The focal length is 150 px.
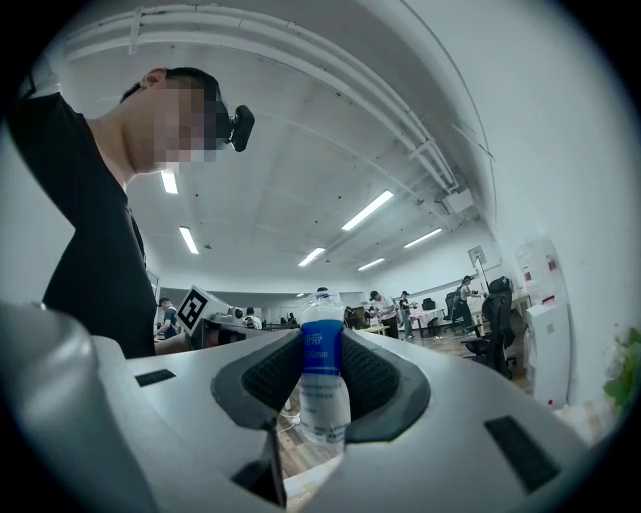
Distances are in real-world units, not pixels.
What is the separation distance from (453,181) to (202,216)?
17.821ft

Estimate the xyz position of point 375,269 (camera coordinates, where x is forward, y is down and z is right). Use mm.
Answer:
(6752, 627, 2509)

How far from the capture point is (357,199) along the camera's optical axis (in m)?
3.46

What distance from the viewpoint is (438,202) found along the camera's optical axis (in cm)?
262.6

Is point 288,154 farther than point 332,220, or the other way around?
point 332,220

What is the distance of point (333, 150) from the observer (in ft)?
7.67

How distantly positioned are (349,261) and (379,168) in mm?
4895

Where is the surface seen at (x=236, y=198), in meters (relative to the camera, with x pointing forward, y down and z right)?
(3.052, -1.279, -1.895)

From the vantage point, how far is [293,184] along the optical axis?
9.727 feet

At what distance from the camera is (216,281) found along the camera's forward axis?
165.63 inches

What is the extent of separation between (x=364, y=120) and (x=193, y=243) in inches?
160.34

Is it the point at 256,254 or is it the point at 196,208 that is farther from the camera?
the point at 256,254

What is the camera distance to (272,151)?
2254 millimetres

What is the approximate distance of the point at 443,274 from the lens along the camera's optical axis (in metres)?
4.40

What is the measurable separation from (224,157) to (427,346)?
19.156 ft

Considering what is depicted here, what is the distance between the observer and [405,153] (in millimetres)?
2314

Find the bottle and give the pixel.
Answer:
[326,396]

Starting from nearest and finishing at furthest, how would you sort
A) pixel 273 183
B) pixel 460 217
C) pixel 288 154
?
pixel 288 154 < pixel 273 183 < pixel 460 217
